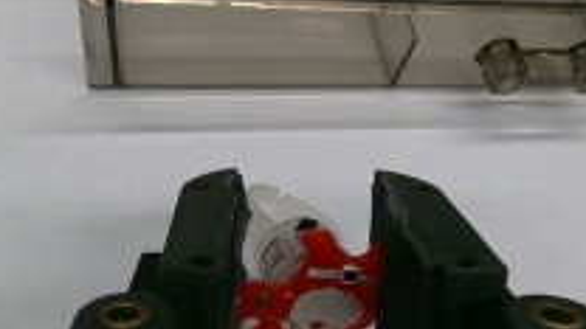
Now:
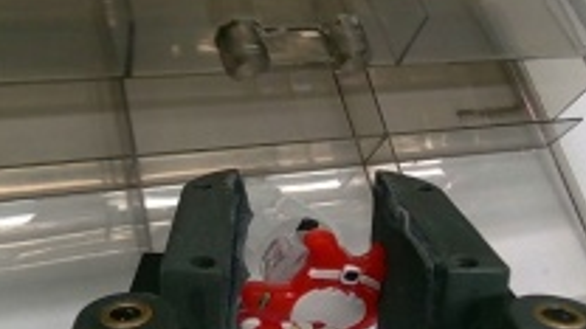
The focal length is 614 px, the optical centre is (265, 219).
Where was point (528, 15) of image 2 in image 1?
out of view
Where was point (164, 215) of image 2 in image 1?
out of view
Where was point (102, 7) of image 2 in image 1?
out of view
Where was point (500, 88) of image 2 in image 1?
out of view
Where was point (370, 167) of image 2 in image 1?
out of view
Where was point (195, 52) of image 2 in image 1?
out of view
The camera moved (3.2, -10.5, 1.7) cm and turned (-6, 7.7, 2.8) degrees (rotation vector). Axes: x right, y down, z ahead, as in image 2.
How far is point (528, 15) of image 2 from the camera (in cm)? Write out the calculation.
Same point in image 1: out of view, so can't triangulate
Depth by eye ~ 15.5 cm
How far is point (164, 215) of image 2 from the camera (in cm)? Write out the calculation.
Same point in image 1: out of view, so can't triangulate
Depth by eye ~ 16.9 cm
